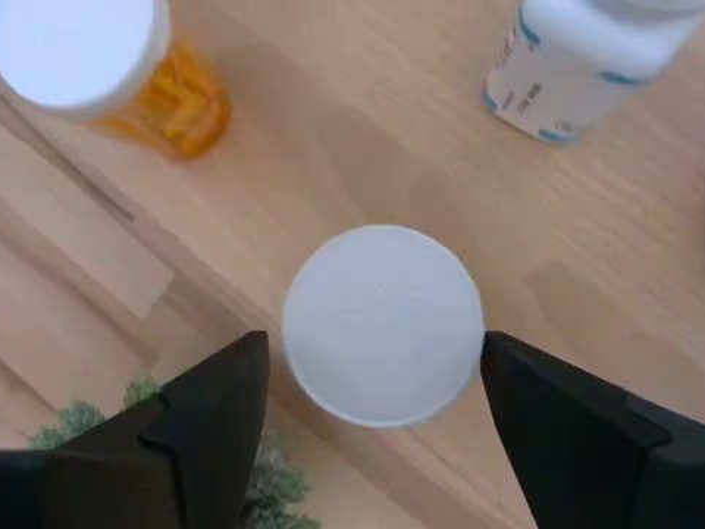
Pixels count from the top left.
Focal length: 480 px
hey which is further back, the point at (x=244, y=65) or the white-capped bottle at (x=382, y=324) The point at (x=244, y=65) lies farther out.
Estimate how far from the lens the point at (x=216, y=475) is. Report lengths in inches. 2.8 inches or so.
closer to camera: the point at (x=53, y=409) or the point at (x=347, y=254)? The nearer one is the point at (x=347, y=254).
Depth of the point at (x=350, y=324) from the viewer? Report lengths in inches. About 4.1 inches from the camera.
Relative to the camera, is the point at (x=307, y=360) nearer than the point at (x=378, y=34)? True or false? True
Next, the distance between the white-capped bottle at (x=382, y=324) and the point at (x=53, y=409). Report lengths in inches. 13.3 inches or so.
